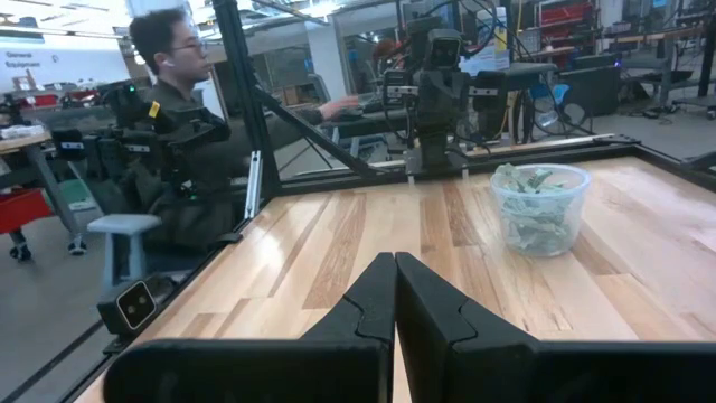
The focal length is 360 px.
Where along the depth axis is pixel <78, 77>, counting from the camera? Pixel <78, 77> sits about 424.8 cm away.
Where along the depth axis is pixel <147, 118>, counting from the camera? Pixel <147, 118> sits about 74.8 cm away.
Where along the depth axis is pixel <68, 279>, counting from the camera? Pixel <68, 279> sits about 252.8 cm away.
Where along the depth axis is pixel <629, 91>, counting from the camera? Pixel <629, 91> sits about 402.4 cm away.
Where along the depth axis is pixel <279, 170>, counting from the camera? Pixel <279, 170> sits about 82.5 cm away.
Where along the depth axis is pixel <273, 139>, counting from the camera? Pixel <273, 139> sits about 82.9 cm away.
